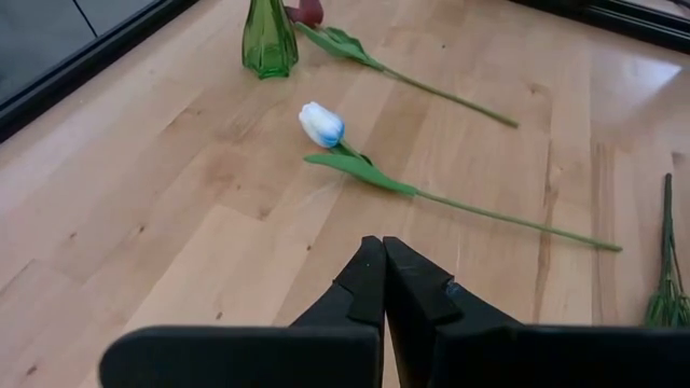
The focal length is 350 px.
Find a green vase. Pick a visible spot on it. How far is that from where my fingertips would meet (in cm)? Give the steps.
Where the fingertips would meet: pixel (380, 258), depth ≈ 11.0 cm
Green vase: pixel (270, 44), depth ≈ 39.4 cm
Forward = object depth − fingertip depth = 39.4 − 11.0 = 28.4 cm
Right of the fingertips ≈ -9.8 cm
Down from the fingertips ≈ -19.2 cm
Distance = √(forward² + right² + down²) = √(28.4² + (-9.8)² + (-19.2)²) = 35.7 cm
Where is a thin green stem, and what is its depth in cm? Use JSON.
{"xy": [497, 216], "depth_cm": 32.8}
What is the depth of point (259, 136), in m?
0.35
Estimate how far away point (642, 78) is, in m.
0.49
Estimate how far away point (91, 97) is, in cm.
35.9
